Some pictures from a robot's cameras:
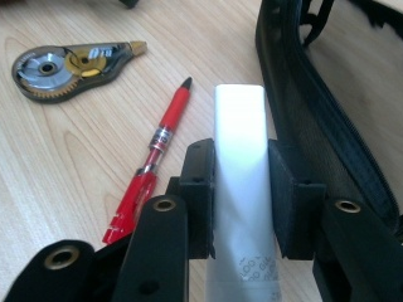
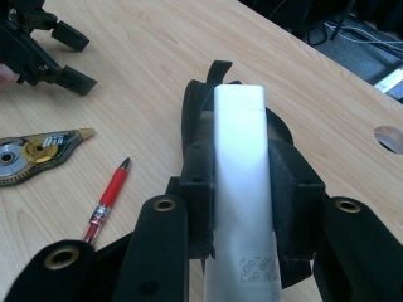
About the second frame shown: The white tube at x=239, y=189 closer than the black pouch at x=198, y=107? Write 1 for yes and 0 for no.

1

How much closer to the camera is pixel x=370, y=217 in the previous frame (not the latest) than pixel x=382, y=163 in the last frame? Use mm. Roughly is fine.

253 mm

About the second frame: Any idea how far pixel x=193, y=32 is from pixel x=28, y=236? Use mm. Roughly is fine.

365 mm

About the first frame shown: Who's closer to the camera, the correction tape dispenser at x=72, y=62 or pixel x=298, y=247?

Pixel x=298, y=247

